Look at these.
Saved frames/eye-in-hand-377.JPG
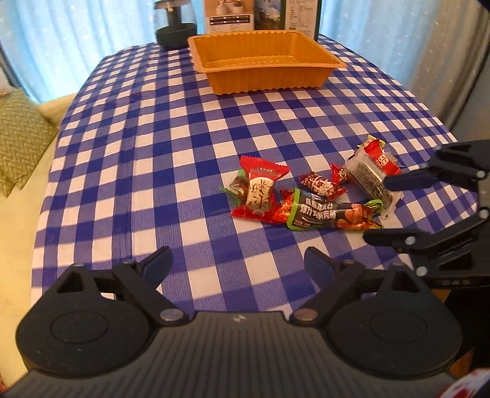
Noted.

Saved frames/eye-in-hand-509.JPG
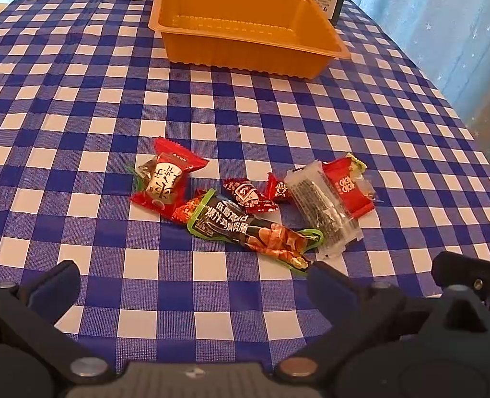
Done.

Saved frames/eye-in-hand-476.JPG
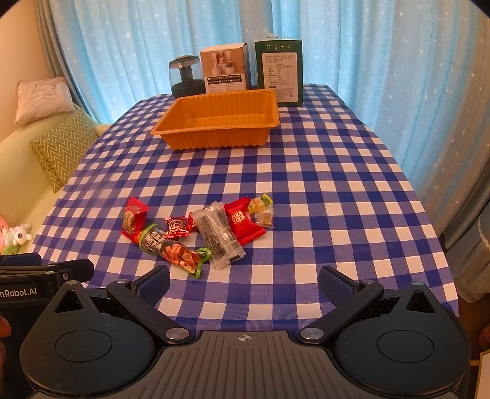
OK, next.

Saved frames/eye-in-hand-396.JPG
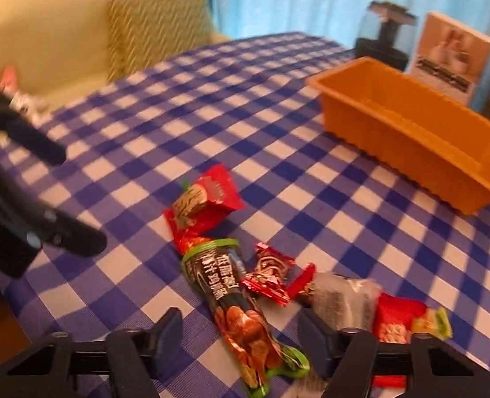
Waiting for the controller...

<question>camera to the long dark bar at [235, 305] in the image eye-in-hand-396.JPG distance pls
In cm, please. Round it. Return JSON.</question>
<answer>{"value_cm": 20}</answer>
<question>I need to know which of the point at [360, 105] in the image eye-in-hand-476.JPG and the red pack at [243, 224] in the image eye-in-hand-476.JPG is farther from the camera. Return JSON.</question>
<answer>{"value": "point at [360, 105] in the image eye-in-hand-476.JPG"}</answer>
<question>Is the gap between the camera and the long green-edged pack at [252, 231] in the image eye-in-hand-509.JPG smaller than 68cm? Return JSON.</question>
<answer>{"value": true}</answer>
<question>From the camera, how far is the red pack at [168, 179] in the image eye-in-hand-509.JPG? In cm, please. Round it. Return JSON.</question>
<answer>{"value_cm": 30}</answer>
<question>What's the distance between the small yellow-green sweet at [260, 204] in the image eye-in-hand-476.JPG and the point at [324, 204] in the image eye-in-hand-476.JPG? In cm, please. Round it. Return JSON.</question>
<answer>{"value_cm": 11}</answer>
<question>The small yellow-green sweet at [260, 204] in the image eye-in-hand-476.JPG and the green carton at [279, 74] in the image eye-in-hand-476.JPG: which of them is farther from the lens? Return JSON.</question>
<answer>{"value": "green carton"}</answer>
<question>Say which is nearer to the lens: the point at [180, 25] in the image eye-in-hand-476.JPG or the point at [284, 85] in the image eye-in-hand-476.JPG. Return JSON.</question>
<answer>{"value": "point at [284, 85] in the image eye-in-hand-476.JPG"}</answer>
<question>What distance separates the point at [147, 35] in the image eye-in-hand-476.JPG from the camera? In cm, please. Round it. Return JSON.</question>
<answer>{"value_cm": 80}</answer>
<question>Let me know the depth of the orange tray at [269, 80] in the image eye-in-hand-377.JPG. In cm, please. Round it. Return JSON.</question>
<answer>{"value_cm": 36}</answer>
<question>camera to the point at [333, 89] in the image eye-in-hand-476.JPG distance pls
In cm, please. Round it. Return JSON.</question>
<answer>{"value_cm": 79}</answer>
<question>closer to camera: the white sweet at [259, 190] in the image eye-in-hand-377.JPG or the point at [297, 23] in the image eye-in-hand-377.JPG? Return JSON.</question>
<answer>{"value": "white sweet at [259, 190] in the image eye-in-hand-377.JPG"}</answer>
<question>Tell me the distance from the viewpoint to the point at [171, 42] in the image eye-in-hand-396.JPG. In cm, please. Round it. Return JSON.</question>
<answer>{"value_cm": 119}</answer>
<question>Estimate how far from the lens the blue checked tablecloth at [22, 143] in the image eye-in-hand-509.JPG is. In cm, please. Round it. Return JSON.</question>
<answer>{"value_cm": 32}</answer>
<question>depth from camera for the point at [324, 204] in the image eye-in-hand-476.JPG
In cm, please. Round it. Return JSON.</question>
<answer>{"value_cm": 36}</answer>
